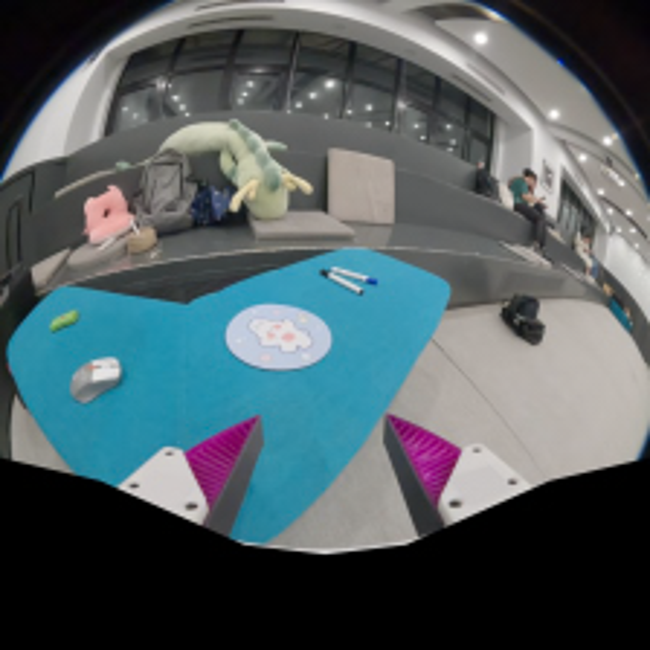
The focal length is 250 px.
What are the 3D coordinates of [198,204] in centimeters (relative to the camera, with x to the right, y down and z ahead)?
(-62.4, -58.9, 103.8)

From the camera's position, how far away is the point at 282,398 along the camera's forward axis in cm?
35.4

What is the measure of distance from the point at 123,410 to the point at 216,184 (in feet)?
4.074

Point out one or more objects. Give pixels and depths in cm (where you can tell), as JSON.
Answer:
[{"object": "pink plush", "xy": [111, 213]}, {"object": "green plush", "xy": [248, 161], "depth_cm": 96.8}, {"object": "teal mat", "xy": [175, 407], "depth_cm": 30.5}, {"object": "seat cushion", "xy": [364, 184], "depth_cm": 137.9}]

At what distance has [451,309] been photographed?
63.46 inches

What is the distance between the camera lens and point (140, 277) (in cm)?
72.1

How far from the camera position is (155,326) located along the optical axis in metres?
0.449

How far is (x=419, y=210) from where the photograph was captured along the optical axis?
66.94 inches

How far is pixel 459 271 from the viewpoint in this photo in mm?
1327

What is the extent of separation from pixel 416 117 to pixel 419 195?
83.18 inches

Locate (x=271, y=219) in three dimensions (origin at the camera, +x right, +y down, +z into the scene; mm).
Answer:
(-260, -506, 1133)

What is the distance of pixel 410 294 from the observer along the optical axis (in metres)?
0.707

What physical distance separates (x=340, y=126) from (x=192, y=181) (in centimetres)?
130.8

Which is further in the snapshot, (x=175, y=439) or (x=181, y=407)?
(x=181, y=407)

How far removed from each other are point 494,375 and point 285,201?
1.365 m

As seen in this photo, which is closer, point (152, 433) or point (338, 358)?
point (152, 433)

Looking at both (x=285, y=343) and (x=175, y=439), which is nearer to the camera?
(x=175, y=439)

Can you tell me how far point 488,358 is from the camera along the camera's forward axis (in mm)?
1200
